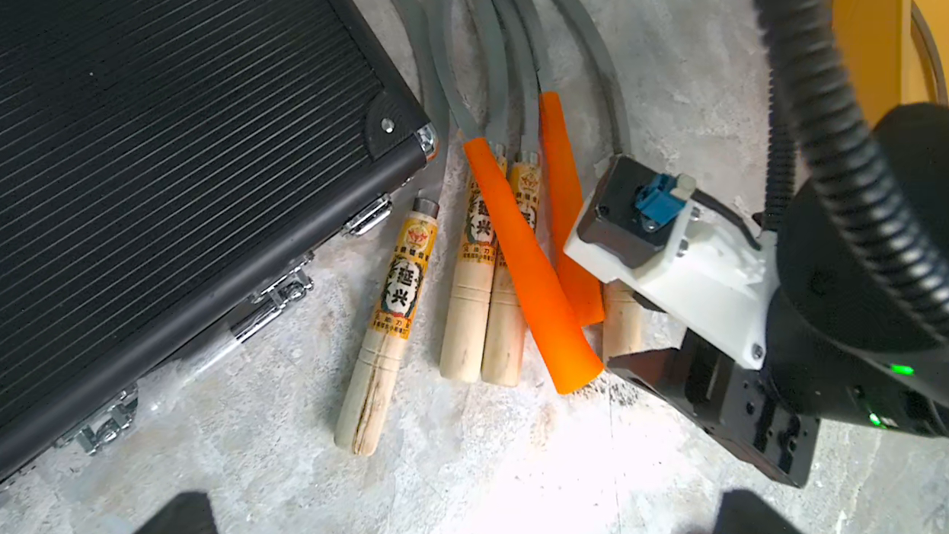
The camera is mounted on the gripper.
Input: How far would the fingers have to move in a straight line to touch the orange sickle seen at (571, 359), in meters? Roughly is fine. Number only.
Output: 0.19
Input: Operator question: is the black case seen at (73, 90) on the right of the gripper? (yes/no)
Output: No
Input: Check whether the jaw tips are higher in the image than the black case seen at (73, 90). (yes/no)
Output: No
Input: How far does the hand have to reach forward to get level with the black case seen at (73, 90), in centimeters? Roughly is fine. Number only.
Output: 15
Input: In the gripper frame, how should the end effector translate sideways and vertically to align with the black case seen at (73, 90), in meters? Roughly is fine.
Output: left: 0.16, then up: 0.04
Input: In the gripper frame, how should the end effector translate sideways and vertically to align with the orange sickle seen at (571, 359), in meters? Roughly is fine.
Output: right: 0.06, then down: 0.10
